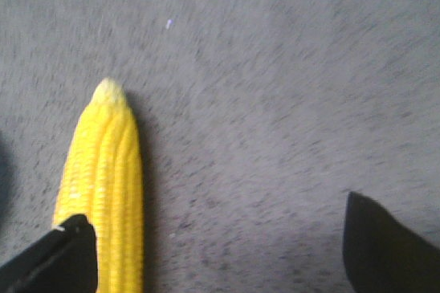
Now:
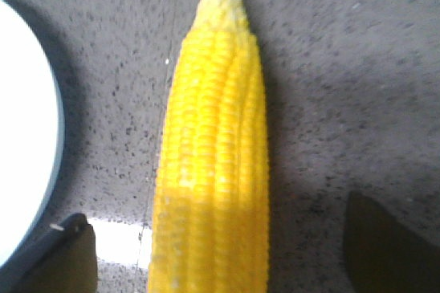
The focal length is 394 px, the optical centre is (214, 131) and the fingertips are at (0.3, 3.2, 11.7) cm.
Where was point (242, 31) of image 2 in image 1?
[120, 106]
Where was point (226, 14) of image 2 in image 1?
[108, 97]
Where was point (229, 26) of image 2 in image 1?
[110, 103]
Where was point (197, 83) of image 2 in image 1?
[85, 135]
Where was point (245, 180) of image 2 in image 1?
[118, 190]
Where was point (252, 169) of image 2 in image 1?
[124, 184]
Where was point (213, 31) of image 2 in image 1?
[98, 106]
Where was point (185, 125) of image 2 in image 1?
[75, 161]
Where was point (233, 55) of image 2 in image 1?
[111, 117]
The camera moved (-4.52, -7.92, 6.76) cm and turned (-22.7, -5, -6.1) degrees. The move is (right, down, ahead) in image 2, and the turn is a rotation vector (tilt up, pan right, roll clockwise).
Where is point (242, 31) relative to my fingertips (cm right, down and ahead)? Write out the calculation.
Match in image 1: (120, 106)
Lens distortion: small
Without the rotation = (120, 106) rotated by (22.7, 5, 6.1) degrees = (160, -71)
Shift in y = -71 - 31 = -102 px
Pixels from centre = -71 - 131 = -202 px
Depth = (focal length * move down - pixels from centre * move ahead) / shift = (394 * (-7.92) - (-202) * 6.76) / (-102) = (-3120.48 - (-1365.52)) / (-102) = -1754.96 / (-102) = 17.2 cm
Right of the camera = (x - centre x) * depth / focal length = (242 - 214) * 17.2 / 394 = 1.2 cm
Down from the camera = (y - centre y) * depth / focal length = (31 - 131) * 17.2 / 394 = -4.4 cm
Offset = (right, down, depth) - fingertips = (1.2, -4.4, 17.2) - (0.3, 3.2, 11.7) = (0.9, -7.6, 5.5) cm
Would closing now pinch that exact spot? no
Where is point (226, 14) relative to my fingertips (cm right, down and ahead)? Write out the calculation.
Match in image 1: (108, 97)
Lens distortion: small
Without the rotation = (108, 97) rotated by (22.7, 5, 6.1) degrees = (147, -84)
Shift in y = -84 - 14 = -98 px
Pixels from centre = -84 - 131 = -215 px
Depth = (focal length * move down - pixels from centre * move ahead) / shift = (394 * (-7.92) - (-215) * 6.76) / (-98) = (-3120.48 - (-1453.4)) / (-98) = -1667.08 / (-98) = 17.0 cm
Right of the camera = (x - centre x) * depth / focal length = (226 - 214) * 17.0 / 394 = 0.5 cm
Down from the camera = (y - centre y) * depth / focal length = (14 - 131) * 17.0 / 394 = -5.0 cm
Offset = (right, down, depth) - fingertips = (0.5, -5.0, 17.0) - (0.3, 3.2, 11.7) = (0.2, -8.2, 5.3) cm
Would closing now pinch that exact spot? no
